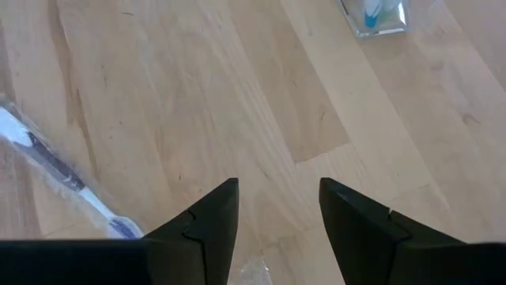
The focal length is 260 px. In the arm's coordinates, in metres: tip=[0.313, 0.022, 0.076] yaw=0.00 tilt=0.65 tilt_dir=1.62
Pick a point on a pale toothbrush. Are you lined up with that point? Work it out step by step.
Pale toothbrush: pixel (14, 131)
Going straight down, the gripper lands at: (272, 200)
Error right in the image ≈ -0.198 m
Error up in the image ≈ 0.050 m
Image right, in the arm's axes = (cos(yaw), sin(yaw)) = (cos(0.00), sin(0.00)) = (1.000, 0.000)
Image up, in the arm's axes = (-sin(yaw), cos(yaw)) = (0.000, 1.000)
Move = error right × image right + error up × image up = -0.198 × (1.000, 0.000) + 0.050 × (0.000, 1.000) = (-0.198, 0.050) m
Target = tip + move = (0.313, 0.022) + (-0.198, 0.050) = (0.115, 0.072) m
Distance to move = √((-0.198)² + 0.050²) = 0.204 m
Lined up (within 0.02 m)? 0.204 ≥ 0.02, so no
